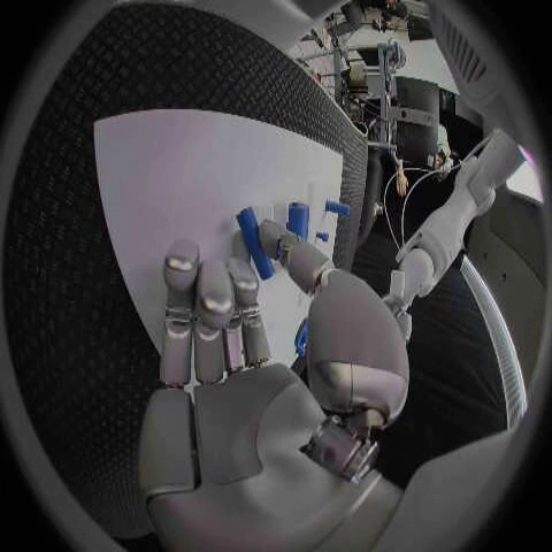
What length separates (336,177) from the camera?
0.276 meters

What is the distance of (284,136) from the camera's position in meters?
0.145

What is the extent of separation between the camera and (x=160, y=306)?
0.320ft

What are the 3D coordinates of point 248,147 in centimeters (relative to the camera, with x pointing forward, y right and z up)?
(11.9, -2.1, 9.1)

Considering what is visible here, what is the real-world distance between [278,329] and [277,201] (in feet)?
0.532

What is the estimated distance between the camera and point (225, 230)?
0.419 feet

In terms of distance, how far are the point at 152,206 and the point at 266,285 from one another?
141mm

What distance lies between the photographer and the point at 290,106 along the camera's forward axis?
0.143m

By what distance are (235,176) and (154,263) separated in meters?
0.084

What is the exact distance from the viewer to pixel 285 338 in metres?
0.281

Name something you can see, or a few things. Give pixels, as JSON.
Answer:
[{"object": "blue block", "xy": [257, 244]}]

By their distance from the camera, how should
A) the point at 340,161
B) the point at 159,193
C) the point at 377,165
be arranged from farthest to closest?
the point at 377,165 → the point at 340,161 → the point at 159,193

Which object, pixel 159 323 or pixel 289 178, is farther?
pixel 289 178

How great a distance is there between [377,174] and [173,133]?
57.31 inches

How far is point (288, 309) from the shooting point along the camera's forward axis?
255mm

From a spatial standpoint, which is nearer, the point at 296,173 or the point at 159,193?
the point at 159,193

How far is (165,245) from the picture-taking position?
0.299 feet

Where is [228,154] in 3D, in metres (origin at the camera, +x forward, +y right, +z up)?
(0.107, -0.036, 0.078)
